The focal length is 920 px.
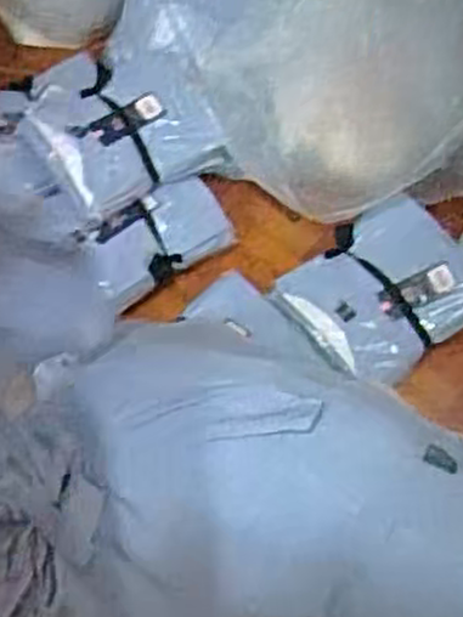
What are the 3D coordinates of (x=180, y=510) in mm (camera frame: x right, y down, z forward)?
(-38, 146, 684)

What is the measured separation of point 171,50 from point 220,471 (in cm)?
88.2

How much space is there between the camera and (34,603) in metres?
0.664

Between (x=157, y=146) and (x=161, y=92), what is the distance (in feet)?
0.280

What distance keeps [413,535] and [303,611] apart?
0.094 meters

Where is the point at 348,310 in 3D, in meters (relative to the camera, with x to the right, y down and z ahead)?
(0.163, 0.000, 1.327)

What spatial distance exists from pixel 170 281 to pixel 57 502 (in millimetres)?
754

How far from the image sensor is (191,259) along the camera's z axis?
4.653 ft

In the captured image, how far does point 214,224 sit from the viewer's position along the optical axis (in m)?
1.419

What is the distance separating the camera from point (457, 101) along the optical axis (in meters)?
1.313

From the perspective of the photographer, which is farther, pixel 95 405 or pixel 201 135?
pixel 201 135

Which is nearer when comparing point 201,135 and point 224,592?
point 224,592

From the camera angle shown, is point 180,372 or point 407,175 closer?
point 180,372

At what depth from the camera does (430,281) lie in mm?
1340

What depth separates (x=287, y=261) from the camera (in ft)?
4.705

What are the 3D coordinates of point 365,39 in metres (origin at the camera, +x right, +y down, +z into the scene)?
(0.193, -0.389, 1.320)

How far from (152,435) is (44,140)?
76.3 centimetres

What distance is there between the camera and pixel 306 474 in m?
0.690

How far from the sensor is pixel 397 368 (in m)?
1.306

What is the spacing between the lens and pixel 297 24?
132.8cm

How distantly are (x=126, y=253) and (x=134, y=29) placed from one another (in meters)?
0.360
